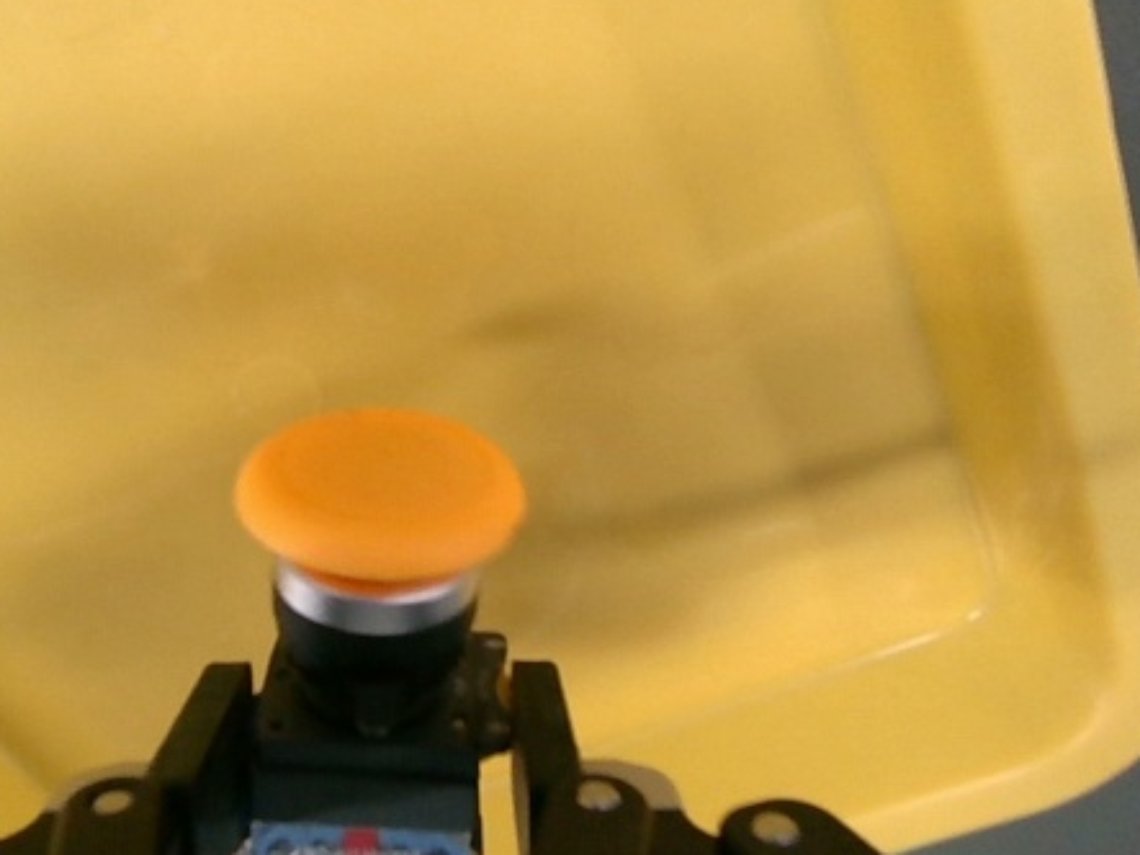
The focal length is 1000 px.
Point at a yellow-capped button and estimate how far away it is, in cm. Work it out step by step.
Location: (384, 498)
Edges: (235, 499), (523, 499)
Span in the image = 523 − 235 = 288 px
Real span ≈ 3.9 cm
Distance = focal length × real span / span in the image = 1000 × 3.9 / 288 = 13.5 cm
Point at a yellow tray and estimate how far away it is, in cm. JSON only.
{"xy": [75, 124], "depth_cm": 15.9}
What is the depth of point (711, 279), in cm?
17.1
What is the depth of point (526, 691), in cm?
14.7
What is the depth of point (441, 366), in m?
0.179
